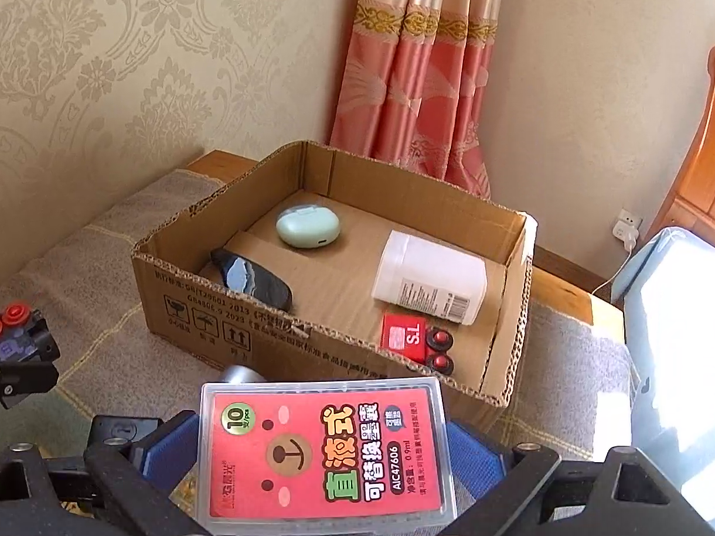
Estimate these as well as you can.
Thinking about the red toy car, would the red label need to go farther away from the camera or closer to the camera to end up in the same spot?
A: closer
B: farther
B
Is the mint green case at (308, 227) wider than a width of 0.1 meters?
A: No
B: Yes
A
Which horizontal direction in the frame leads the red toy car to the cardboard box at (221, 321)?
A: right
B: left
B
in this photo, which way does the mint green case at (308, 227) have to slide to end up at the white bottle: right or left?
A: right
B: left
A
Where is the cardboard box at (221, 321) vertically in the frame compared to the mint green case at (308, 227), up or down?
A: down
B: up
A
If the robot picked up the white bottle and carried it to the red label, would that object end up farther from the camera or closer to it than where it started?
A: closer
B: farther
A
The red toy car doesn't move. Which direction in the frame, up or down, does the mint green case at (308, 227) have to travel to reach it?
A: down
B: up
A
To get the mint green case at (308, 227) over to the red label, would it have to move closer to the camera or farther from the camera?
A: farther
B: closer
B
